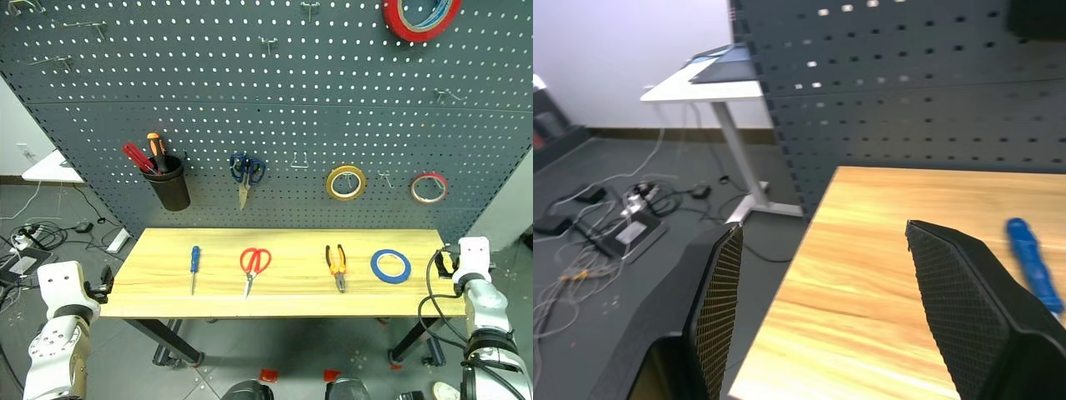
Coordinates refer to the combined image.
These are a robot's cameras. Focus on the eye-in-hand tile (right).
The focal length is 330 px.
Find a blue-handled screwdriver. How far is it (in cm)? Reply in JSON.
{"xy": [1034, 263], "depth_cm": 28.6}
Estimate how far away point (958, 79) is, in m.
0.362
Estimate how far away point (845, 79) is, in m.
0.418
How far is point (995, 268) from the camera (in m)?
0.071
